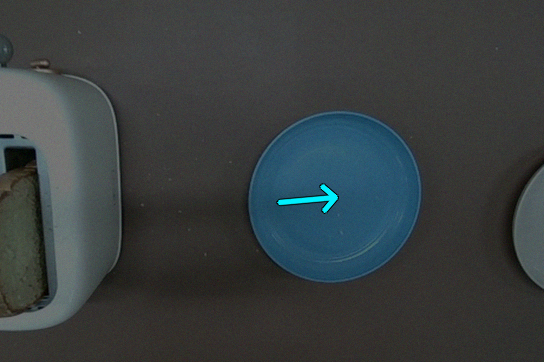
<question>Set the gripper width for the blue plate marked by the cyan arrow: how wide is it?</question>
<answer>about 7.8 inches</answer>
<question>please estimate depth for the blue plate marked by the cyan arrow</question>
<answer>about 21.2 inches</answer>
